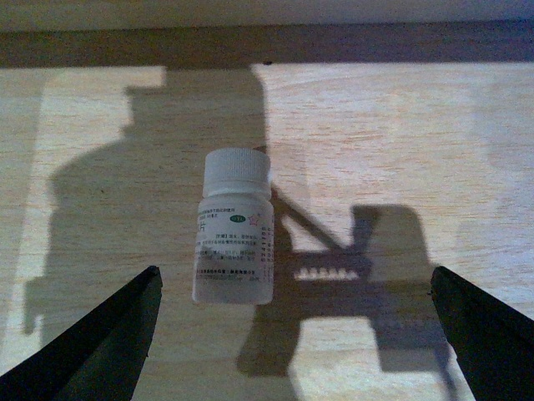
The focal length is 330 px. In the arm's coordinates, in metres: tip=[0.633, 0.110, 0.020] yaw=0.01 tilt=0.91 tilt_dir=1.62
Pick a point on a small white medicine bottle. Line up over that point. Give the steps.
Small white medicine bottle: at (234, 230)
Spot straight below the gripper: (290, 295)
Error right in the picture ≈ -0.020 m
Error up in the picture ≈ 0.018 m
Picture right, in the arm's axes = (cos(yaw), sin(yaw)) = (cos(0.01), sin(0.01)) = (1.000, 0.010)
Picture up, in the arm's axes = (-sin(yaw), cos(yaw)) = (-0.010, 1.000)
Move = error right × picture right + error up × picture up = -0.020 × (1.000, 0.010) + 0.018 × (-0.010, 1.000) = (-0.020, 0.018) m
New position = tip + move = (0.633, 0.110) + (-0.020, 0.018) = (0.613, 0.128) m
Length of the move = √((-0.020)² + 0.018²) = 0.027 m
Lined up to begin with (within 0.02 m)? 0.027 ≥ 0.02, so no
